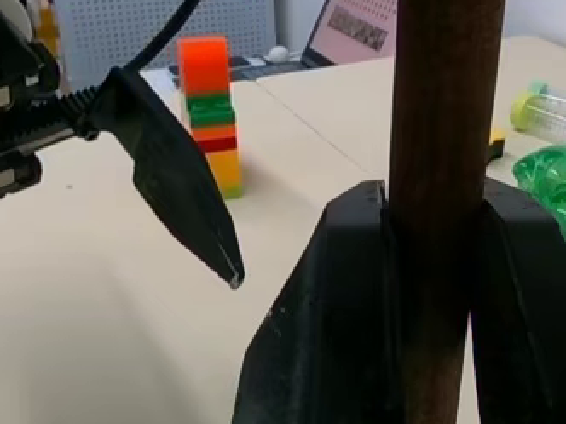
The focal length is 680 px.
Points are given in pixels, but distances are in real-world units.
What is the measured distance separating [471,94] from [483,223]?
1.7 centimetres

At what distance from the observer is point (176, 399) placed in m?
0.324

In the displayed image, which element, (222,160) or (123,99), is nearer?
(123,99)

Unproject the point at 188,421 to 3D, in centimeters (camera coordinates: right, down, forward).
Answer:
(-4.1, 9.2, 31.2)

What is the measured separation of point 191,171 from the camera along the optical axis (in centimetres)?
18.5

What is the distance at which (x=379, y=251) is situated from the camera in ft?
0.249

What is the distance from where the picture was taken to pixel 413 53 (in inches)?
2.99

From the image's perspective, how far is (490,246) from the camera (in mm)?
79

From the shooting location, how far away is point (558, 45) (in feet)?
2.634

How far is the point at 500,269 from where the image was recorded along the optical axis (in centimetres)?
7.4

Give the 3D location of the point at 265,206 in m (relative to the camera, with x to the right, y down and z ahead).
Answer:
(-0.012, -0.004, 0.483)

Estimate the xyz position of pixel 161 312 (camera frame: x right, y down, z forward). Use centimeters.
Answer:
(-6.5, 5.3, 38.0)

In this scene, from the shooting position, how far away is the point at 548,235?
76mm

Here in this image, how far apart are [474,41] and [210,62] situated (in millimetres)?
404

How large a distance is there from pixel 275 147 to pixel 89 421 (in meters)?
0.304

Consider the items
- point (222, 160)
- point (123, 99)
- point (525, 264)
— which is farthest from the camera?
point (222, 160)

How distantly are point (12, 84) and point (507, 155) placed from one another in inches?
17.55

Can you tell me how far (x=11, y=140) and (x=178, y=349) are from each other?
17.9 centimetres

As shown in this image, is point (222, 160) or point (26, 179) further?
point (222, 160)

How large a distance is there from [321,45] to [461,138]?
4.093ft

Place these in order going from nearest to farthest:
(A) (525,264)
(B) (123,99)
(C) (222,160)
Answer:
(A) (525,264), (B) (123,99), (C) (222,160)

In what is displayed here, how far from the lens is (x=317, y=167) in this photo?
53.4cm
